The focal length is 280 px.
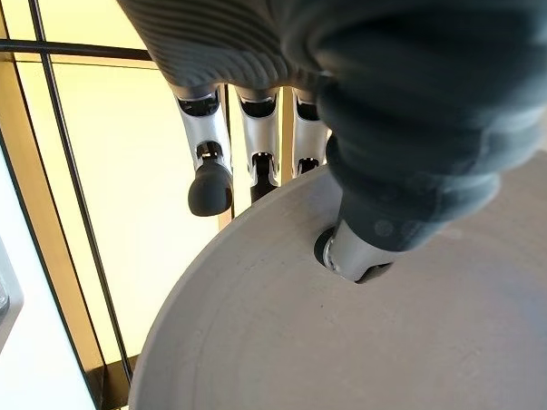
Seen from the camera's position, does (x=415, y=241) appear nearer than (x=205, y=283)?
Yes

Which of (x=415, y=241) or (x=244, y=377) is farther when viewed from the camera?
(x=244, y=377)

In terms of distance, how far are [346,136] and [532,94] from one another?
1.26 inches

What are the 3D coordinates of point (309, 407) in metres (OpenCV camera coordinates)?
(0.017, 0.095, 0.128)

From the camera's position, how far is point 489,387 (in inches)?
4.86

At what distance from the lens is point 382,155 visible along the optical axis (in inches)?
2.44

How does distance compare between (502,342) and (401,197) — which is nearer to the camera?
(401,197)

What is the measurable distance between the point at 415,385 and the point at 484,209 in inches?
3.43

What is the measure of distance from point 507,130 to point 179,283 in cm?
9.6

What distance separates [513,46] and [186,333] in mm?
120

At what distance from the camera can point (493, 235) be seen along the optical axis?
119 millimetres

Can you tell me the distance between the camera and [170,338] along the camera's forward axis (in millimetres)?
105

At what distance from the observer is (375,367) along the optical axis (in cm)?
12.9

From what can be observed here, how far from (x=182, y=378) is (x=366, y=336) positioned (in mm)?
82

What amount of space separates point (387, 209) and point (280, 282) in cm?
6.5

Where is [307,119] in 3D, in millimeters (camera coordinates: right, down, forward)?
(17, -40, 139)

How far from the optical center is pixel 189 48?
8.3 centimetres

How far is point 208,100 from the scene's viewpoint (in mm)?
119

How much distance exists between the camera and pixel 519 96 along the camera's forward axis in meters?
0.048

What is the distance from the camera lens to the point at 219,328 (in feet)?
0.385

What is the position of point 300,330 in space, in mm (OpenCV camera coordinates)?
(13, 58, 128)
